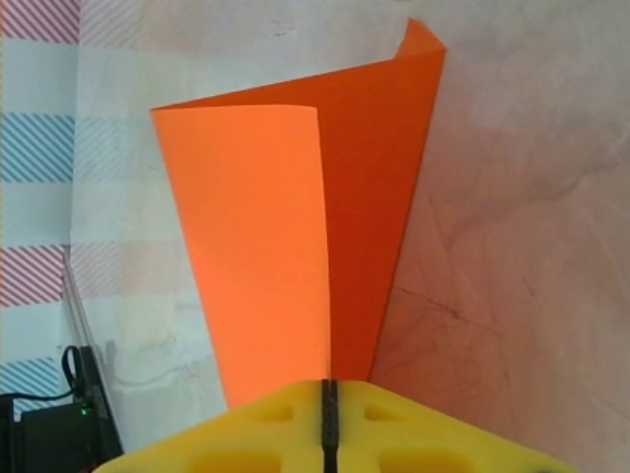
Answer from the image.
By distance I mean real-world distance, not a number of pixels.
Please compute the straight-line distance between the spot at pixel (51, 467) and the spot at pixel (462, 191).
48.7 cm
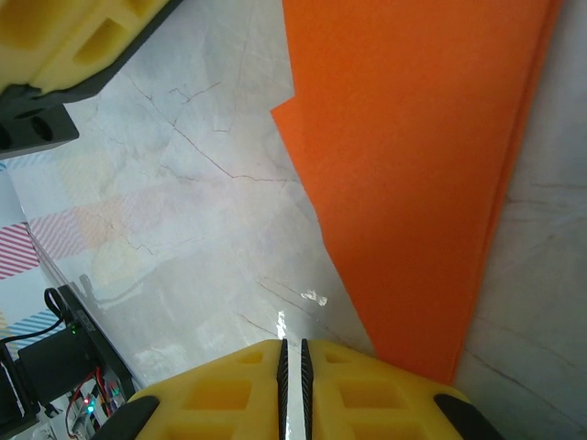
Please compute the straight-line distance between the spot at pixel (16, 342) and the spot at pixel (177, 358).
28.5 cm
